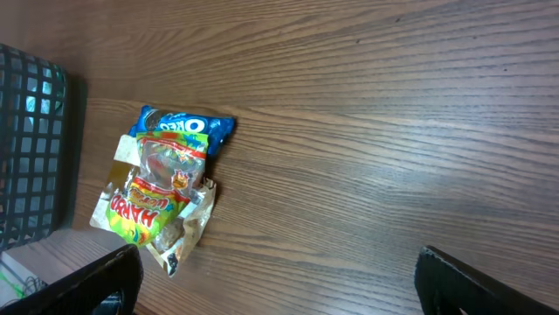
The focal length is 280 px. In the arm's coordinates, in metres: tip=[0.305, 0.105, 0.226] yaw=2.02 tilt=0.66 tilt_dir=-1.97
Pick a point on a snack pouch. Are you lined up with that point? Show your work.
Snack pouch: at (155, 121)
Where the gripper would land if lowered vertically: (378, 198)
Error right in the picture: about -0.315 m
Error up in the picture: about 0.103 m
Picture right, in the arm's axes = (cos(yaw), sin(yaw)) = (cos(2.02), sin(2.02)) = (-0.434, 0.901)
Picture up, in the arm's axes = (-sin(yaw), cos(yaw)) = (-0.901, -0.434)
Move = error right * picture right + error up * picture up = -0.315 * (-0.434, 0.901) + 0.103 * (-0.901, -0.434) = (0.044, -0.329) m
Target = tip + move = (0.305, 0.105) + (0.044, -0.329) = (0.349, -0.224) m
Length of the move = sqrt(0.044^2 + (-0.329)^2) = 0.332 m
Lined up (within 0.02 m)? 0.332 >= 0.02, so no
